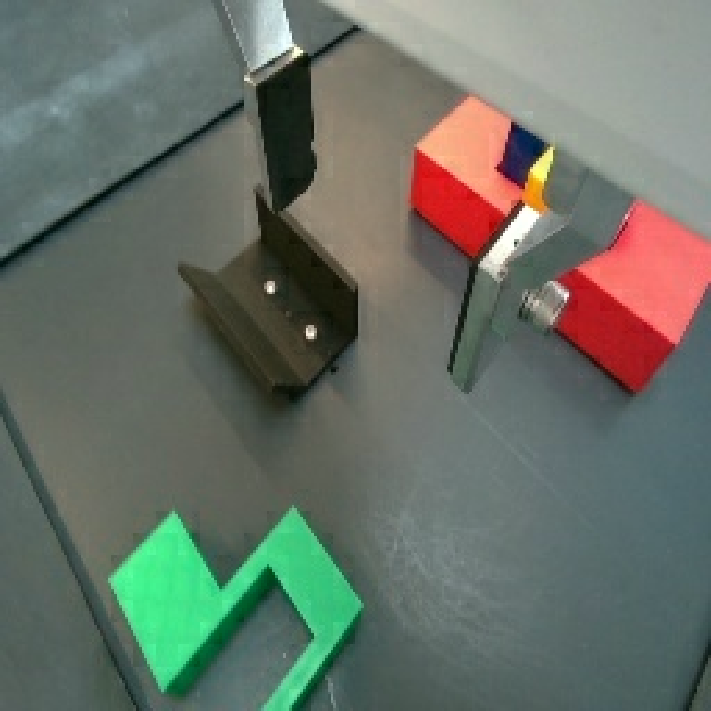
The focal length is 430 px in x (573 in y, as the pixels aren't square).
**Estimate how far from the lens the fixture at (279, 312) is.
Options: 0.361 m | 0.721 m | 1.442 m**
0.361 m

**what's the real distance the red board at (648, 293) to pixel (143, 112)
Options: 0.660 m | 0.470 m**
0.470 m

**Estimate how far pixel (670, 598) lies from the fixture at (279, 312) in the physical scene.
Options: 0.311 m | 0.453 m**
0.311 m

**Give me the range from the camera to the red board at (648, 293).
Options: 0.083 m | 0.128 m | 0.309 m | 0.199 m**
0.309 m

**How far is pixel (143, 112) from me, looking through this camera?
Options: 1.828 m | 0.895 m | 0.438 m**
0.438 m

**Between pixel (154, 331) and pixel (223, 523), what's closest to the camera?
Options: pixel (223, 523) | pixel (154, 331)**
pixel (223, 523)

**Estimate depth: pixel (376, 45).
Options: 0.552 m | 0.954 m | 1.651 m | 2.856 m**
0.552 m

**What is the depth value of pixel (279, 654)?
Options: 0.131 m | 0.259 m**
0.259 m

